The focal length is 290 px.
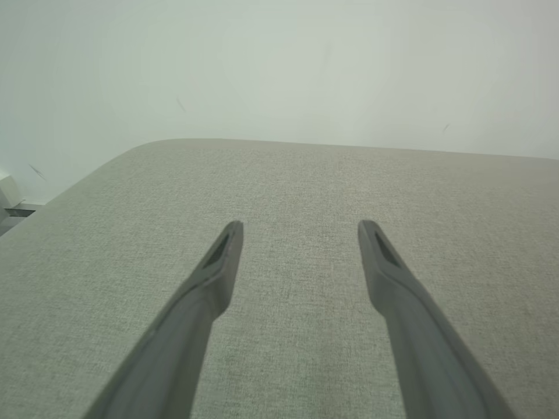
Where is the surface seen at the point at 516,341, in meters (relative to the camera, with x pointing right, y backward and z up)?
(0.164, -0.173, -0.092)

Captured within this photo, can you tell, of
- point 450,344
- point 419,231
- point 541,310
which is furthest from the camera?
point 419,231

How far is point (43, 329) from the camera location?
0.203 meters

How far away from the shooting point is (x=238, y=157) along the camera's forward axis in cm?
42.1

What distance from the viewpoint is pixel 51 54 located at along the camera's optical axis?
63.5 centimetres

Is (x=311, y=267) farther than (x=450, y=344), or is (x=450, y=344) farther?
(x=311, y=267)

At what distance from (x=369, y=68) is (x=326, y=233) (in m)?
0.458

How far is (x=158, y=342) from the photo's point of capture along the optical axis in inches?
2.45

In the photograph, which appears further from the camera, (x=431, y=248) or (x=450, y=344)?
(x=431, y=248)

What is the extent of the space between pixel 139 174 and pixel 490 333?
42.0 centimetres

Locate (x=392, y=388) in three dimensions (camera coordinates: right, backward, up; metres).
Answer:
(0.069, -0.159, -0.110)

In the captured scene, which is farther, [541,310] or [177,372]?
[541,310]

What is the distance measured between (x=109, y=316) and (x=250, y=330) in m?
0.106

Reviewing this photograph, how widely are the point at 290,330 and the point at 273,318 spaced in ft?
0.050

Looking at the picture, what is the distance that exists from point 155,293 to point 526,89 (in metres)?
0.755

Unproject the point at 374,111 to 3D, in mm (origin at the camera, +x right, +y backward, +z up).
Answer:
(210, -605, 216)

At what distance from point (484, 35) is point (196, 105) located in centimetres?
60.6

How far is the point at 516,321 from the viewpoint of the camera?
0.602 ft

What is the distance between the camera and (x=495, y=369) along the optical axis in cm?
16.1

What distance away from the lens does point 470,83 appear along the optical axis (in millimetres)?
550

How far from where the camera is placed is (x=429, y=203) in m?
0.298

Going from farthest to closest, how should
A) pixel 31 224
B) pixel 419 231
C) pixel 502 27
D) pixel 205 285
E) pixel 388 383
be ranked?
pixel 502 27, pixel 31 224, pixel 419 231, pixel 388 383, pixel 205 285

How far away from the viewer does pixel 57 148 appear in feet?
2.460
